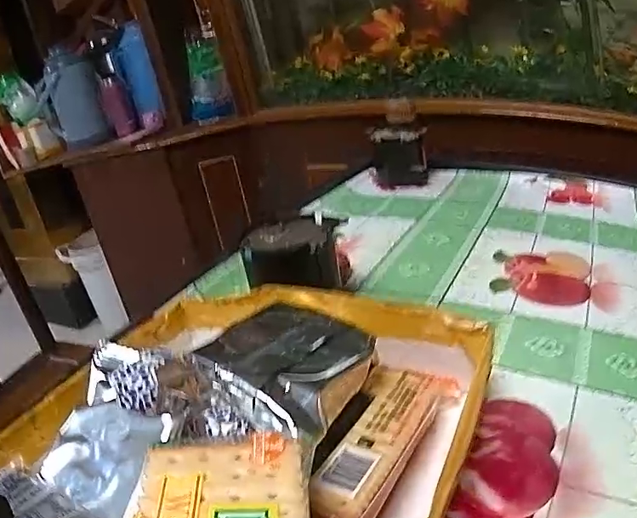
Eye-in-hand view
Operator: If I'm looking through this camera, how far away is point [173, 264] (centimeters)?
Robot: About 157.7 cm.
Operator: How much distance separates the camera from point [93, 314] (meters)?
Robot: About 2.068 m.
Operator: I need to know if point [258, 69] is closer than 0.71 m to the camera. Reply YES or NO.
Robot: NO.
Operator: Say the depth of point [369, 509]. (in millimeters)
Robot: About 154 mm.
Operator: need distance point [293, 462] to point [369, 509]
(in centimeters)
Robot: About 4.0 cm.
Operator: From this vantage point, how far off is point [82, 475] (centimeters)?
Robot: About 18.3 cm.
